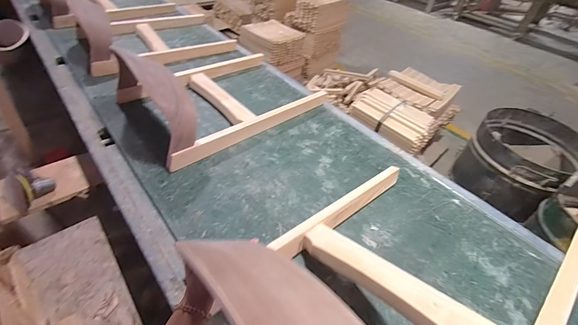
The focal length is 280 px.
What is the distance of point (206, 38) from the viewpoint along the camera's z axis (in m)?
1.734

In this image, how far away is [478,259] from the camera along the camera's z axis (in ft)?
2.554

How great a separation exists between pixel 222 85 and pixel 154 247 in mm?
820

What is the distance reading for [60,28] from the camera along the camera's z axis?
1585 mm

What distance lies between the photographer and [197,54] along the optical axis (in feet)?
5.120

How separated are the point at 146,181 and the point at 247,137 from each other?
373 mm

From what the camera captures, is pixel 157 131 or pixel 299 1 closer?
pixel 157 131

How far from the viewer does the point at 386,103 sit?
1.632 metres

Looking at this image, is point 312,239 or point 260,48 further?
point 260,48

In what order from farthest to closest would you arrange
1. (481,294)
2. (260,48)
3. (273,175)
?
(260,48), (273,175), (481,294)

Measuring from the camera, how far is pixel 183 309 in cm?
43.5

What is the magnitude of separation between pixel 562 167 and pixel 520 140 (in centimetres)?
24.2

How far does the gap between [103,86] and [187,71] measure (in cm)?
35.8

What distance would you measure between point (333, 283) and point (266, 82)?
39.19 inches

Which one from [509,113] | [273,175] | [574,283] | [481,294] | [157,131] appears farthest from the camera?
[509,113]

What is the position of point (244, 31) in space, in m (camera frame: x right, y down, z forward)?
(-0.348, -1.034, 2.241)

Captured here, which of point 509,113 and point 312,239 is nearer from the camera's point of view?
point 312,239

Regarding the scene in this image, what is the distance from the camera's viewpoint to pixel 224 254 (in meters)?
0.424

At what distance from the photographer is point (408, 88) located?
1827 millimetres

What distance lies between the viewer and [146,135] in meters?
1.030

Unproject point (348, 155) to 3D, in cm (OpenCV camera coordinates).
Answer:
(21.8, -2.6, 104.8)

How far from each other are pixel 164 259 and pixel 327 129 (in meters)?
0.745

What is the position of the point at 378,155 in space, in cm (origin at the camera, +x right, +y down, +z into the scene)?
(33.3, -2.5, 106.0)
